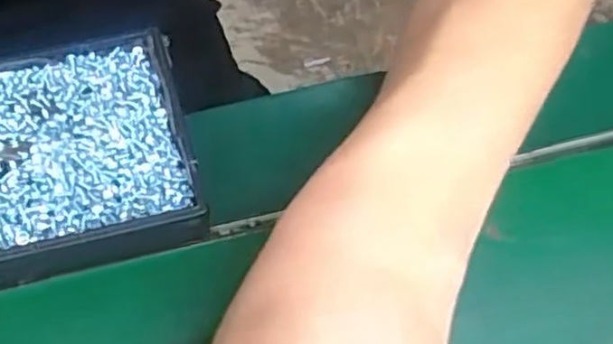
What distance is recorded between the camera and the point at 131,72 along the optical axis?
0.275 metres

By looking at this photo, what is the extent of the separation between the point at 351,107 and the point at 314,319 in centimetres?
11.7

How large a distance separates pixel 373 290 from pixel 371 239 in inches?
0.54

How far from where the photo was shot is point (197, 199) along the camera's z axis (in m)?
0.250

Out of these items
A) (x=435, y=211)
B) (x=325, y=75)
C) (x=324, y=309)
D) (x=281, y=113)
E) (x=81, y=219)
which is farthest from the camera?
(x=325, y=75)

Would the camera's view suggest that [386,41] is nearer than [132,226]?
No

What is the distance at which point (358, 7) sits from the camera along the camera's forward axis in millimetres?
1221

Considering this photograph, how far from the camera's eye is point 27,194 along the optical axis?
24.5 cm

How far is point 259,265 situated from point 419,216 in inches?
1.86

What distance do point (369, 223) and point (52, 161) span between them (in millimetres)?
127

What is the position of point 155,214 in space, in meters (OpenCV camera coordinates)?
(-0.055, 0.016, 0.248)

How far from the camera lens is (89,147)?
0.257 meters

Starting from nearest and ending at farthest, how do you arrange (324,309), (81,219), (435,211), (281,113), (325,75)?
(324,309), (435,211), (81,219), (281,113), (325,75)

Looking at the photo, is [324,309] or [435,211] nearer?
[324,309]

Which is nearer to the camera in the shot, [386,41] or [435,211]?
[435,211]

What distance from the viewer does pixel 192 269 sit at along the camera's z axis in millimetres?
260

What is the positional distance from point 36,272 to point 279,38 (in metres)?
0.969

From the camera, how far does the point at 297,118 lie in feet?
0.926

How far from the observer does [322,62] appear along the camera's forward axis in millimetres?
1167

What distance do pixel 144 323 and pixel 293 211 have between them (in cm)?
8.2

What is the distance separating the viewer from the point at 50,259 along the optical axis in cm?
25.0

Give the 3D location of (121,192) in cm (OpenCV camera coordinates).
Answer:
(-6.8, 0.8, 25.0)

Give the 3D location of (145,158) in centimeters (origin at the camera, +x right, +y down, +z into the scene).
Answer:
(-6.1, -0.5, 25.8)
